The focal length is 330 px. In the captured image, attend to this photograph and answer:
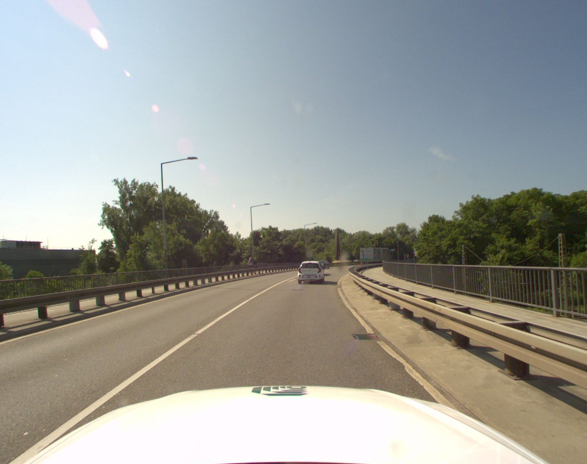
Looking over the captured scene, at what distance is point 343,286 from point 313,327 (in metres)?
10.6

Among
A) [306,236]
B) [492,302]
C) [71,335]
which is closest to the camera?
[71,335]

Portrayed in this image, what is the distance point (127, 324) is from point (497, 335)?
7.61m

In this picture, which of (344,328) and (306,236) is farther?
(306,236)

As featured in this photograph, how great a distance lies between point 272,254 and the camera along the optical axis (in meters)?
65.6

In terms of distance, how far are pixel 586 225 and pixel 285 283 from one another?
89.2m

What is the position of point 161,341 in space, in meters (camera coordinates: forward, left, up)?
(6.09, 2.53, -2.05)

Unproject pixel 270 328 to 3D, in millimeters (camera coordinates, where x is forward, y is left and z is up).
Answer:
(7370, 549, -2141)

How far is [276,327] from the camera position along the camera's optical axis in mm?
7392

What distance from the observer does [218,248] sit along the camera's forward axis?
7520cm

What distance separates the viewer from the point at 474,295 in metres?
10.9

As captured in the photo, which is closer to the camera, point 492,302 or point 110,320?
point 110,320

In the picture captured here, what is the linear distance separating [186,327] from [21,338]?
3.27 m

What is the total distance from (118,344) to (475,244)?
267ft

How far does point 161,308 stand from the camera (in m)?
10.6

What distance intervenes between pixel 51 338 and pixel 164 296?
7927mm

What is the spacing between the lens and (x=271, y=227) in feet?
232

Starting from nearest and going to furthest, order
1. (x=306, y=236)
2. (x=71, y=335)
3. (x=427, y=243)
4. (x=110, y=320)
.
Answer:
(x=71, y=335)
(x=110, y=320)
(x=306, y=236)
(x=427, y=243)

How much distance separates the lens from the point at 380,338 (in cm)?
633

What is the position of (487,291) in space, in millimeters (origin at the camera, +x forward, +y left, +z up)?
(9692, -5425, -1682)

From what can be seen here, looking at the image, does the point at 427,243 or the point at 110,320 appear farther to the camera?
the point at 427,243

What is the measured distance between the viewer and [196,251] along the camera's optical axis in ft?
253

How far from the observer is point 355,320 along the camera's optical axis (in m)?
8.19
